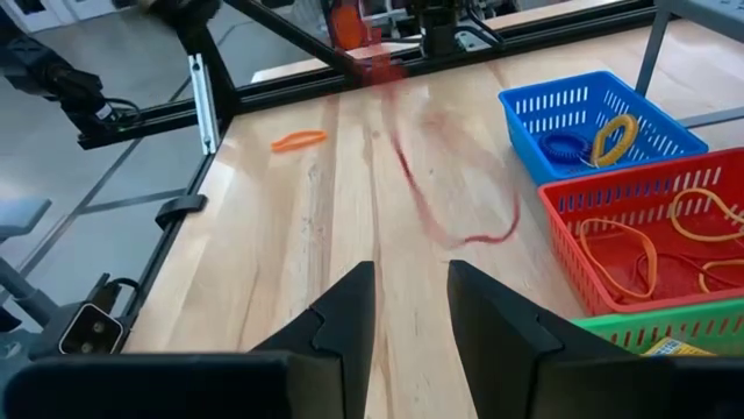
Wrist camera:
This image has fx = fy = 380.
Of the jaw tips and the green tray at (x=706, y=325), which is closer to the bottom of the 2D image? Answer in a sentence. The green tray at (x=706, y=325) is nearer the bottom of the 2D image than the jaw tips.
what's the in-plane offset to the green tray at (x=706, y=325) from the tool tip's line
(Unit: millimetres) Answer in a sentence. You'd go 167 millimetres right and 71 millimetres down.
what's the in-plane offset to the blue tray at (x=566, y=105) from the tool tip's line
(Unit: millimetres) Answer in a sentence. You'd go 196 millimetres right and 21 millimetres up.
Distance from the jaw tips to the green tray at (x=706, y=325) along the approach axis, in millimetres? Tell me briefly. 69 millimetres.
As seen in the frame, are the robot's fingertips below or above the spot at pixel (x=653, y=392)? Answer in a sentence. In the frame, the robot's fingertips are above the spot at pixel (x=653, y=392).
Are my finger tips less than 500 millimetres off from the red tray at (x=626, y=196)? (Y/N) Y
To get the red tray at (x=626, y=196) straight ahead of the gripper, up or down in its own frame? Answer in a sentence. It's down.
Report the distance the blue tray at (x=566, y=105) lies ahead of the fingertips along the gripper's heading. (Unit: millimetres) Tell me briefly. Still 319 millimetres.
